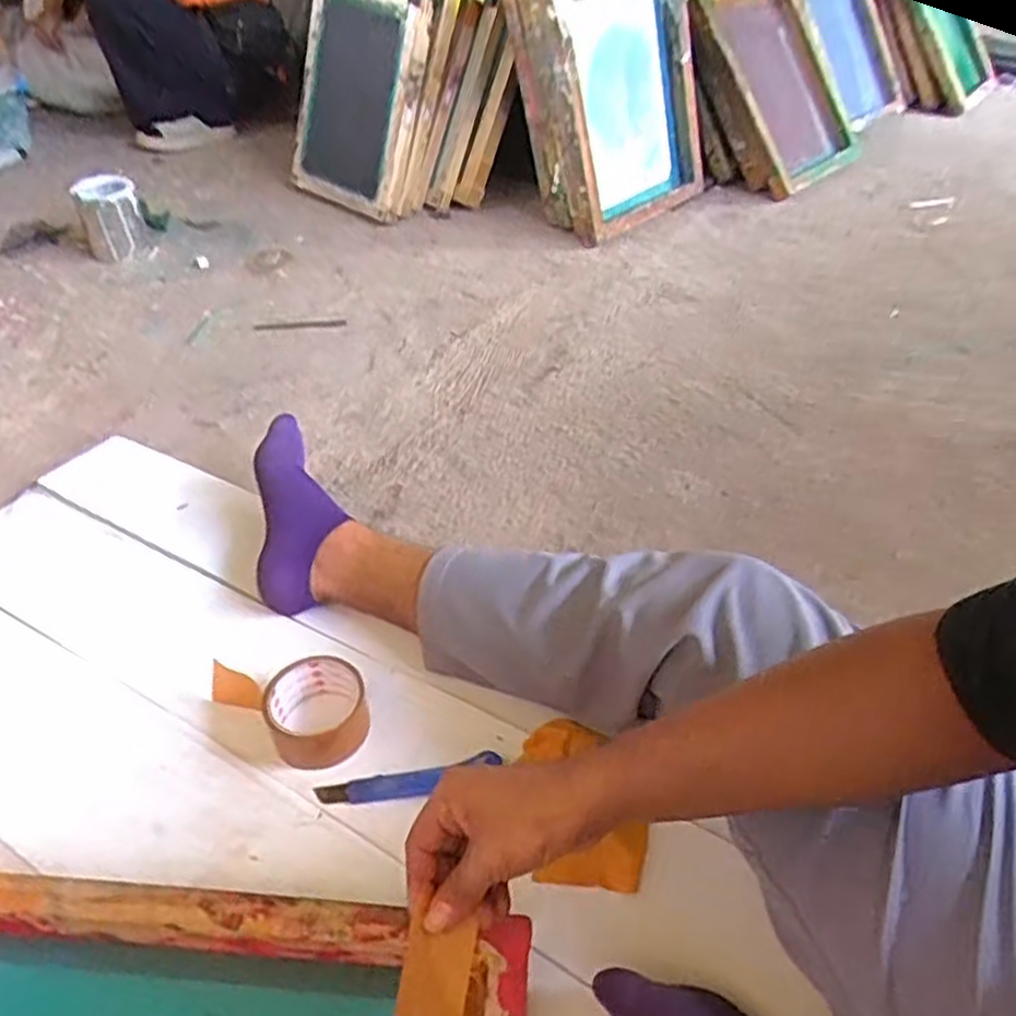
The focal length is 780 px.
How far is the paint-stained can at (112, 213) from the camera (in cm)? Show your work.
Edges: (96, 174), (126, 260)
Real size ≈ 17.0 cm
Apparent size = sqrt((126 - 96)^2 + (260 - 174)^2) = 91 px
Depth = focal length * real size / apparent size = 780 * 17.0 / 91 = 145.7 cm
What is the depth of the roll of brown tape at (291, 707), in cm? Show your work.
Edges: (212, 700), (367, 700)
Real size ≈ 14.6 cm
Apparent size = 367 - 212 = 155 px
Depth = focal length * real size / apparent size = 780 * 14.6 / 155 = 73.5 cm
